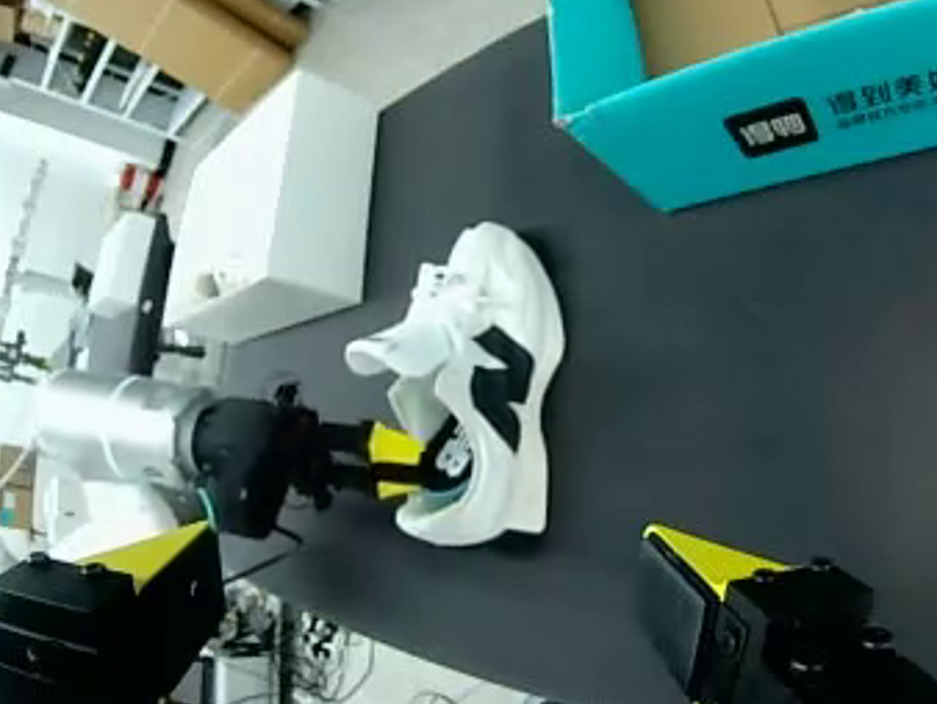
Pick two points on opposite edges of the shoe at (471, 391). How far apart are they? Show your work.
Real size ≈ 23.8 cm
Edges: (432, 265), (515, 529)
Size in the image = √((515 − 432)² + (529 − 265)²) = 277 px
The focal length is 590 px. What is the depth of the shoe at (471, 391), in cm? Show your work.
Depth = focal length × real size ÷ size in the image = 590 × 23.8 ÷ 277 = 50.7 cm
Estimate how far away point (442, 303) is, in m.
0.49
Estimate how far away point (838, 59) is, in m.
0.24
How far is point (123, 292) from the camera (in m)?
1.74
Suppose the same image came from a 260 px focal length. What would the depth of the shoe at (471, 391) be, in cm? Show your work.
Depth = focal length × real size ÷ size in the image = 260 × 23.8 ÷ 277 = 22.3 cm
